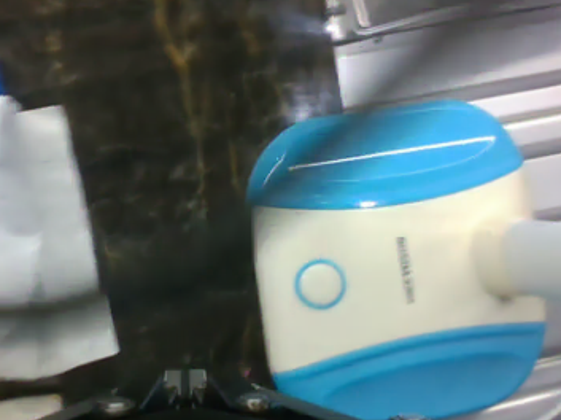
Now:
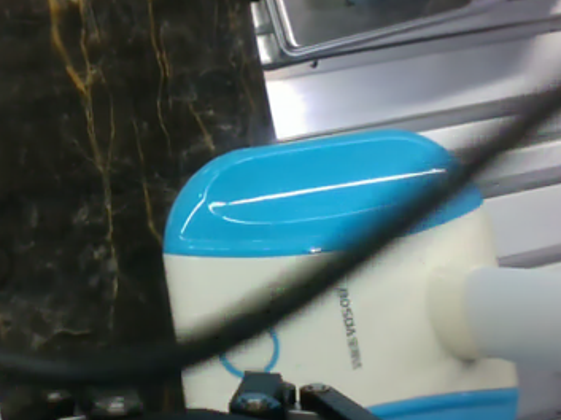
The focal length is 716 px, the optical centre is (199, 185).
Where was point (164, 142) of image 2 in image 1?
[249, 110]
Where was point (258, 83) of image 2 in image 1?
[329, 59]
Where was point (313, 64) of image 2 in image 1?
[378, 40]
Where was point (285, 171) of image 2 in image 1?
[353, 137]
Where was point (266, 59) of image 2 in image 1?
[337, 37]
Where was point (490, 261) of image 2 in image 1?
[527, 215]
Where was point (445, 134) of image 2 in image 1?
[494, 103]
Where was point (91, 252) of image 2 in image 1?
[185, 203]
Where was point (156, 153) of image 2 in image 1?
[242, 119]
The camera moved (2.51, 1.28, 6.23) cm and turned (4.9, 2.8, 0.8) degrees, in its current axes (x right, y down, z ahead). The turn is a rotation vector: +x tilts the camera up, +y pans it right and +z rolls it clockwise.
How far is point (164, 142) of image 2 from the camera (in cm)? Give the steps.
Match in image 1: (249, 110)
Lens distortion: small
Corrected for the turn = (249, 110) rotated by (-4.9, -2.8, -0.8) degrees = (213, 171)
Disparity in x = 213 - 164 = 49 px
Pixels from centre = 213 - 199 = 14 px
Depth = (focal length * move right - pixels from centre * move ahead) / disparity = (716 * 2.51 - 14 * 6.23) / 49 = (1797.16 - 87.22) / 49 = 1709.94 / 49 = 34.9 cm
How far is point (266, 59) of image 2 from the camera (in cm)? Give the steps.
Match in image 1: (337, 37)
Lens distortion: small
Corrected for the turn = (337, 37) rotated by (-4.9, -2.8, -0.8) degrees = (298, 99)
Disparity in y = 99 - 59 = 40 px
Pixels from centre = 99 - 185 = -86 px
Depth = (focal length * move down - pixels from centre * move ahead) / disparity = (716 * 1.28 - (-86) * 6.23) / 40 = (916.48 - (-535.78)) / 40 = 1452.26 / 40 = 36.3 cm
